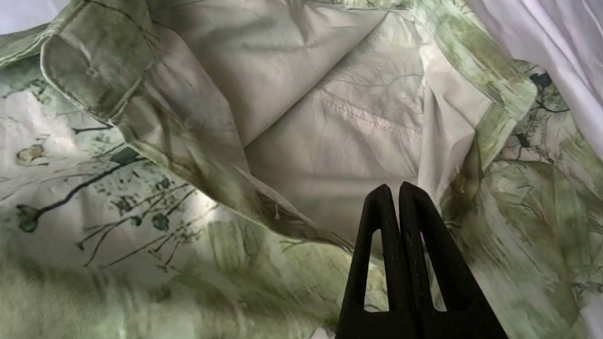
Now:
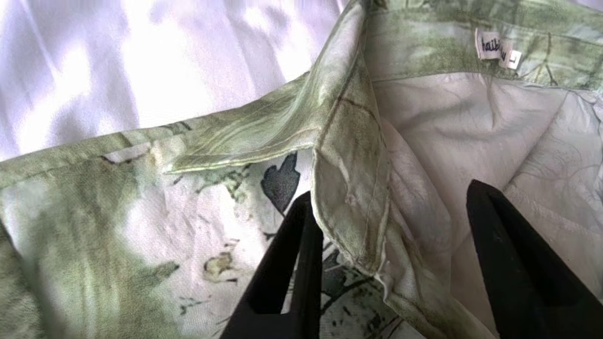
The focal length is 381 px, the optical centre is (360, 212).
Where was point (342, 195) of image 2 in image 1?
[81, 67]
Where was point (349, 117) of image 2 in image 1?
[97, 15]
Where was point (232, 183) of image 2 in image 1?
[37, 89]
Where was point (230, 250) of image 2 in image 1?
[42, 142]
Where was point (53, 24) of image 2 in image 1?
out of view
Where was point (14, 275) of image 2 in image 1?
out of view
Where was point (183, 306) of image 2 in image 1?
out of view
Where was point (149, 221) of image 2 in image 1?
out of view
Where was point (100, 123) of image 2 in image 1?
out of view
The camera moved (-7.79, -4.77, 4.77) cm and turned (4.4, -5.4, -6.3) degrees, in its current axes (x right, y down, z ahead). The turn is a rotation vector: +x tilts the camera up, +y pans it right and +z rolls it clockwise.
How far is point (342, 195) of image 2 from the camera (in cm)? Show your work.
Same point in image 1: (81, 67)
Lens distortion: small
Corrected for the turn = (81, 67) rotated by (-4.4, 5.4, 6.3) degrees = (153, 82)
Shift in x = 153 - 342 = -189 px
Pixels from centre = 153 - 360 = -207 px
Depth = (focal length * move right - pixels from centre * move ahead) / shift = (381 * (-7.79) - (-207) * 4.77) / (-189) = (-2967.99 - (-987.39)) / (-189) = -1980.6 / (-189) = 10.5 cm
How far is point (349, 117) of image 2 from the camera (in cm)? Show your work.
Same point in image 1: (97, 15)
Lens distortion: small
Corrected for the turn = (97, 15) rotated by (-4.4, 5.4, 6.3) degrees = (174, 37)
Shift in x = 174 - 349 = -175 px
Pixels from centre = 174 - 360 = -186 px
Depth = (focal length * move right - pixels from centre * move ahead) / shift = (381 * (-7.79) - (-186) * 4.77) / (-175) = (-2967.99 - (-887.22)) / (-175) = -2080.77 / (-175) = 11.9 cm
